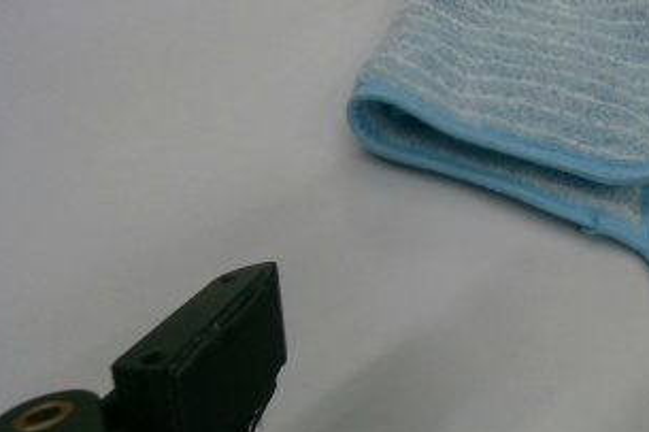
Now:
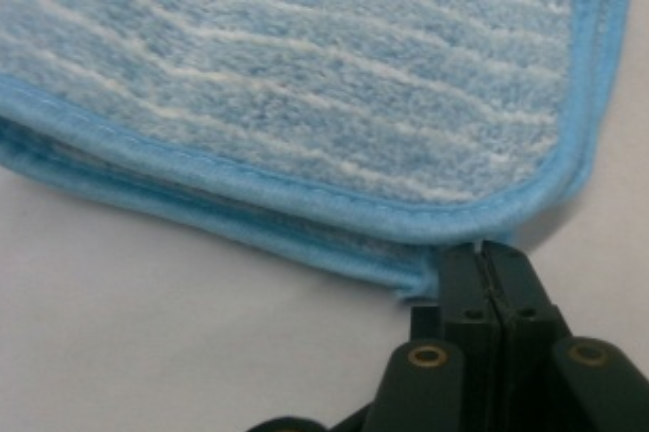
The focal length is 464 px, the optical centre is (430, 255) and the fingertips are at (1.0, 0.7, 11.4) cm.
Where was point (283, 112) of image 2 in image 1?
[530, 114]
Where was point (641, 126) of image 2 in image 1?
out of view
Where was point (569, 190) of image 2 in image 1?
out of view
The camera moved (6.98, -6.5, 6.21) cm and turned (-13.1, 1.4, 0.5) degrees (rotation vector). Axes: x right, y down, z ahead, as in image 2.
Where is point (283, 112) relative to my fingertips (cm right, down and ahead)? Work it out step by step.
In image 1: (530, 114)
Lens distortion: small
Corrected for the turn = (530, 114) rotated by (13.1, -1.4, -0.5) degrees = (526, -13)
Disparity in x = 526 − 283 = 243 px
Pixels from centre = 526 − 430 = 96 px
Depth = (focal length × move right − pixels from centre × move ahead) / disparity = (464 × 6.98 − 96 × 6.21) / 243 = (3238.72 − 596.16) / 243 = 2642.56 / 243 = 10.9 cm
Right of the camera = (x − centre x) × depth / focal length = (283 − 430) × 10.9 / 464 = -3.5 cm
Down from the camera = (y − centre y) × depth / focal length = (112 − 255) × 10.9 / 464 = -3.4 cm
From the fingertips = (right, down, depth) − fingertips = (-3.5, -3.4, 10.9) − (1.0, 0.7, 11.4) = (-4.5, -4.1, -0.5) cm
If I closed now, would that point be between the fingertips? no
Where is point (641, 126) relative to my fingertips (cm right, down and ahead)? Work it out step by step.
In image 1: out of view, so can't triangulate
Estimated depth ≈ 14.8 cm
Right of the camera = (x − centre x) × depth / focal length = (641 − 430) × 14.8 / 464 = 6.7 cm
Down from the camera = (y − centre y) × depth / focal length = (126 − 255) × 14.8 / 464 = -4.1 cm
From the fingertips = (right, down, depth) − fingertips = (6.7, -4.1, 14.8) − (1.0, 0.7, 11.4) = (5.7, -4.8, 3.4) cm
If I closed now, would that point be between the fingertips? no
